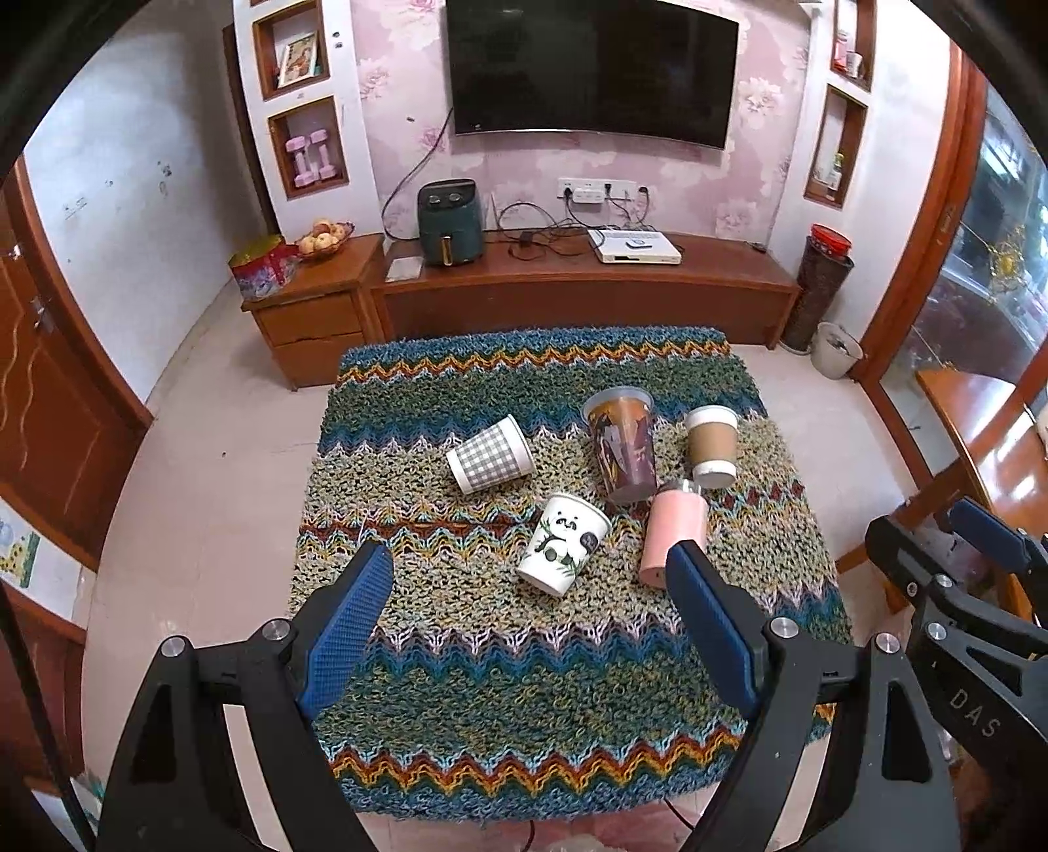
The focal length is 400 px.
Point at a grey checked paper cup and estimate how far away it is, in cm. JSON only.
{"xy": [490, 454], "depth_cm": 42.8}
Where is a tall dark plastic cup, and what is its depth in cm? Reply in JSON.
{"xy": [621, 453], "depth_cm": 42.5}
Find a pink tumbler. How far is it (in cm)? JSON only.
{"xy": [675, 529], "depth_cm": 36.9}
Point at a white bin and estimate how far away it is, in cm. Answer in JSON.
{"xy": [836, 349], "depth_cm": 143.3}
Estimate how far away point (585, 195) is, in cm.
144.0
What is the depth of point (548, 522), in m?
0.381
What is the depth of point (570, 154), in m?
1.306
